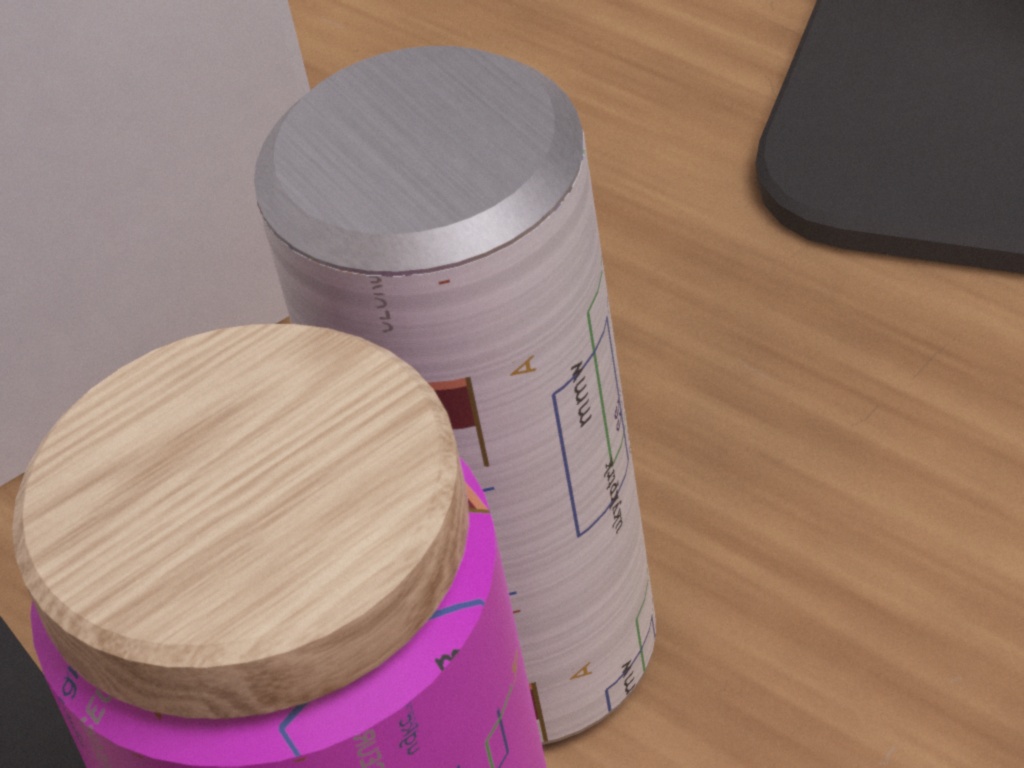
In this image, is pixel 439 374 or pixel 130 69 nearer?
pixel 439 374

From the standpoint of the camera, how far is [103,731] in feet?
1.04

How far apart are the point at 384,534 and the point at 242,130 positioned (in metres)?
0.22

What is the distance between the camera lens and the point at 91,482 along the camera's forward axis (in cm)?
32.1

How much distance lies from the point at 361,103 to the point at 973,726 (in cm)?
16.7

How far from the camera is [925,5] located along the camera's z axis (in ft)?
1.90

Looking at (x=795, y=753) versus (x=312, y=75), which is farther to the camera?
(x=312, y=75)

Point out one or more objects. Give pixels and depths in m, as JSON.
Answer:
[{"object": "jar", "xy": [270, 565], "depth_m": 0.307}]

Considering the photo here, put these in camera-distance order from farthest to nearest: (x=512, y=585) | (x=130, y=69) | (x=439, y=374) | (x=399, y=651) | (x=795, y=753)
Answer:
(x=130, y=69)
(x=795, y=753)
(x=512, y=585)
(x=439, y=374)
(x=399, y=651)

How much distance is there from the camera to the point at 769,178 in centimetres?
54.4

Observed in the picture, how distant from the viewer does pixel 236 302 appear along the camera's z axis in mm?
535

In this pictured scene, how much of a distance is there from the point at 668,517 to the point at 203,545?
0.640 ft

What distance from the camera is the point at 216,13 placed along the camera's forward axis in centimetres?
48.7

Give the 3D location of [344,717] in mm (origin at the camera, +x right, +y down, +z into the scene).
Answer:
(-22, 43, 311)

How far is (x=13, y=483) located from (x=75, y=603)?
223 millimetres

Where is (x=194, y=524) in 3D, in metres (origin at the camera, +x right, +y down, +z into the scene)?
(-0.042, 0.018, 0.314)

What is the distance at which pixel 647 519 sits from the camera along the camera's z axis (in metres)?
0.49

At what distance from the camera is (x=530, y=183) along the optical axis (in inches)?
14.43
